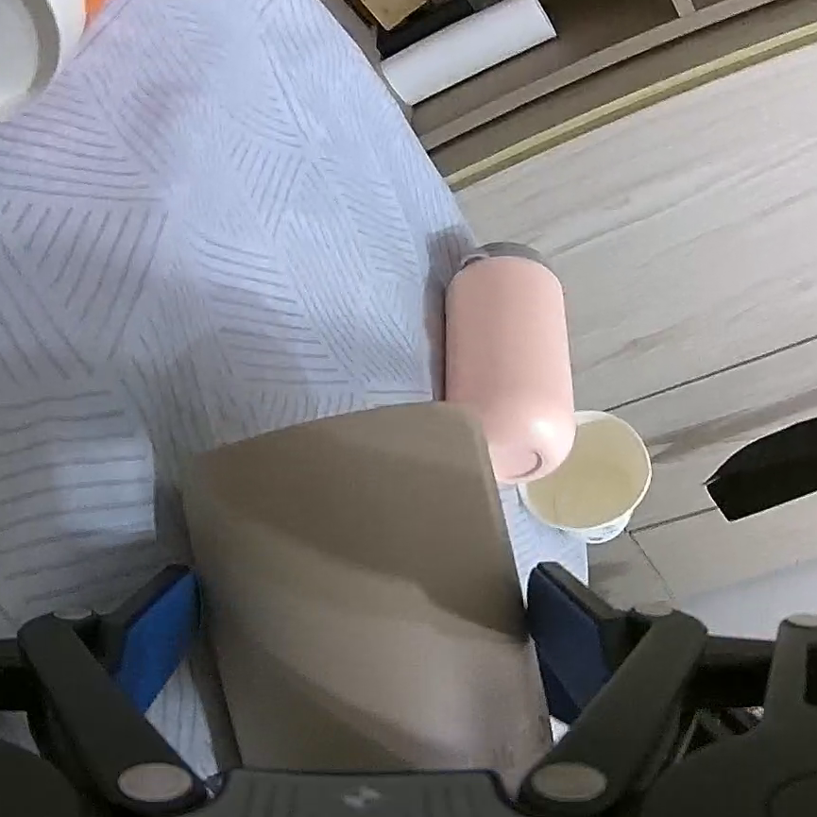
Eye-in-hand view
<question>Is it false that the small white paper cup @ column 593, row 484 sits right of the photo's centre?</question>
<answer>no</answer>
<question>Considering only the grey-brown cup @ column 357, row 576 and the small white paper cup @ column 593, row 484, is the grey-brown cup @ column 357, row 576 in the foreground or the background?</question>
<answer>the foreground</answer>
<question>Were both items moved onto the same ray from the camera without changing their distances, which would be the occluded one, the grey-brown cup @ column 357, row 576 or the small white paper cup @ column 593, row 484?</question>
<answer>the small white paper cup</answer>
<question>If this photo were flipped top to bottom, would the grey-brown cup @ column 357, row 576 appear to the left or right of the pink tumbler?</question>
<answer>left</answer>
<question>If a visual-servo error is the grey-brown cup @ column 357, row 576's pixel position minus the pink tumbler's, does the x part of that error point left or right?</question>
<answer>left</answer>
